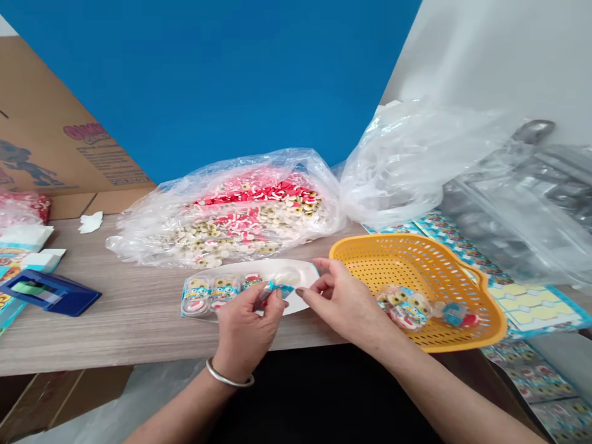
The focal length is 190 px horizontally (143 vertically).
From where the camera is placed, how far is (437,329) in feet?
1.163

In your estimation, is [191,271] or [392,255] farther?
[392,255]

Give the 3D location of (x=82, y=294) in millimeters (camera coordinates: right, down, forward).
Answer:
(-432, 197, 342)

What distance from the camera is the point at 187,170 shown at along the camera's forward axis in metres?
0.455

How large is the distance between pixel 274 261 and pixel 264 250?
0.052 m

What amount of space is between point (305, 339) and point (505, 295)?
418 millimetres

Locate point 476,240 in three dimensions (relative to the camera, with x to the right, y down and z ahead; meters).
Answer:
(0.424, 0.058, 0.510)

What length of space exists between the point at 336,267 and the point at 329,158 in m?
0.375

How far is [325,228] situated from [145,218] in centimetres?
44.2

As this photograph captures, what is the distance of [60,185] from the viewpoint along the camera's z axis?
0.519 m

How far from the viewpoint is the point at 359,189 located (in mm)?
372

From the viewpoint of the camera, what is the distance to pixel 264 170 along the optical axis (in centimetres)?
49.3

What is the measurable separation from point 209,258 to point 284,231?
0.199 meters

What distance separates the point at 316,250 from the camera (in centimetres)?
47.9

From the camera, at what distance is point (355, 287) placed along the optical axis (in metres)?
0.237

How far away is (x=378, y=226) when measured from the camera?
1.716 feet

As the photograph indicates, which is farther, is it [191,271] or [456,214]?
[456,214]

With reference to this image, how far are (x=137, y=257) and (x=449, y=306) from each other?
2.060 feet

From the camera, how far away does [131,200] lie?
1.887 ft

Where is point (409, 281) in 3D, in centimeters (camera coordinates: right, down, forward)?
(23.8, 16.7, 44.0)

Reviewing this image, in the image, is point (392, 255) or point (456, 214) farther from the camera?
point (456, 214)
